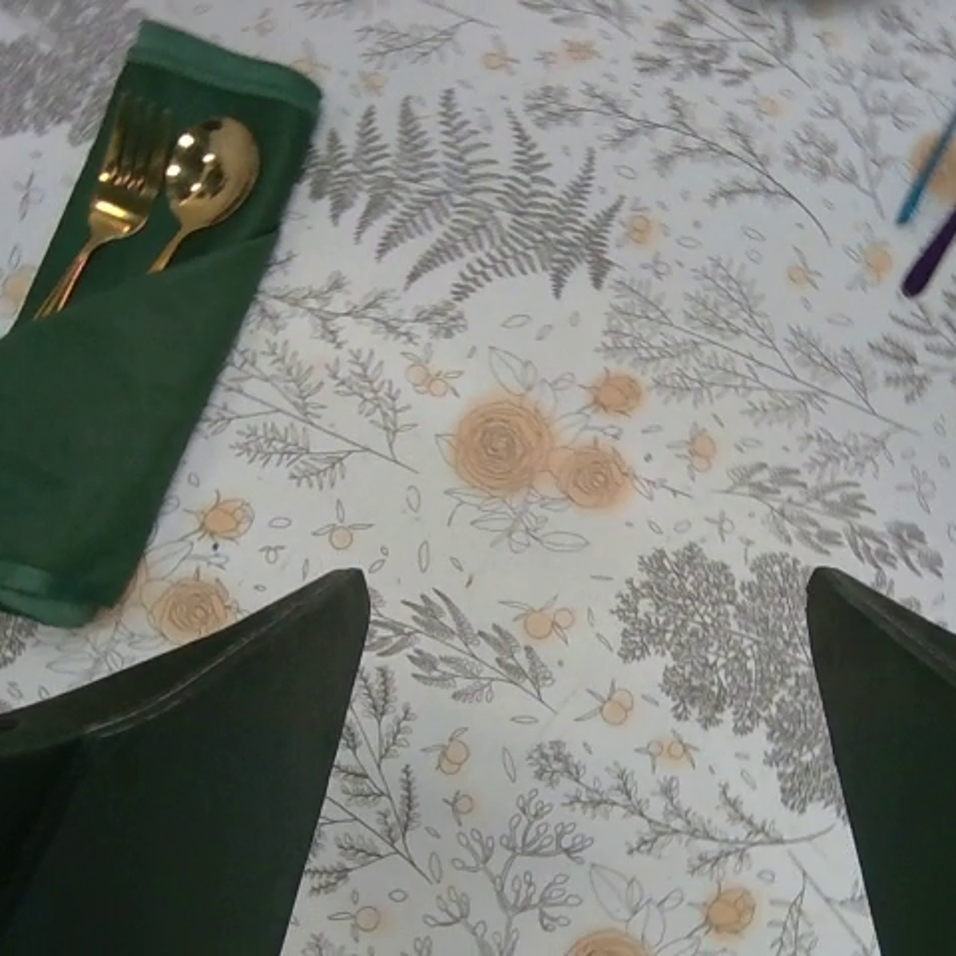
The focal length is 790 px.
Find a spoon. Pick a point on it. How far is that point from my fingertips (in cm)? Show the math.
Where the fingertips would meet: at (585, 587), depth ≈ 14.9 cm
Spoon: at (214, 168), depth ≈ 32.2 cm
Ahead = object depth − fingertip depth = 32.2 − 14.9 = 17.3 cm
Right of the fingertips ≈ -15.6 cm
Down from the fingertips ≈ -15.1 cm
Distance = √(ahead² + right² + down²) = √(17.3² + (-15.6)² + (-15.1)²) = 27.8 cm
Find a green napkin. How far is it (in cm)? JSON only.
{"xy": [76, 413], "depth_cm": 29.2}
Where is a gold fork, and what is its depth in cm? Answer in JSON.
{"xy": [128, 180], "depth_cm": 32.3}
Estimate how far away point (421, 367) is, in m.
0.339
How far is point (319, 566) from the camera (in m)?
0.320
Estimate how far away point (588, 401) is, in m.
0.346
